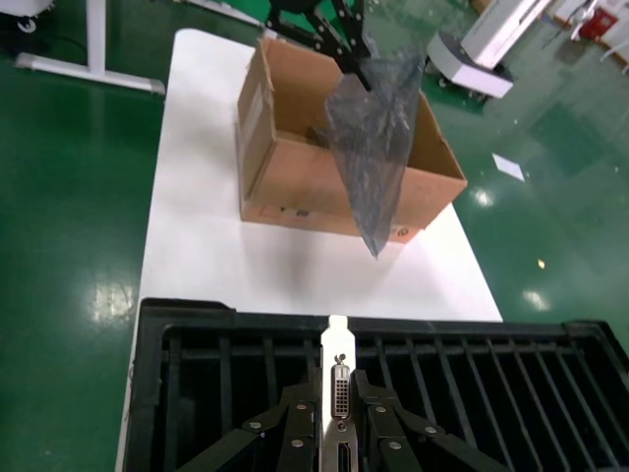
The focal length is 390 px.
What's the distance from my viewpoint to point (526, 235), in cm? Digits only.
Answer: 231.2
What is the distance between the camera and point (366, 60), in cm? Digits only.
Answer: 36.6
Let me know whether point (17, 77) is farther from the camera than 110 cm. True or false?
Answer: True
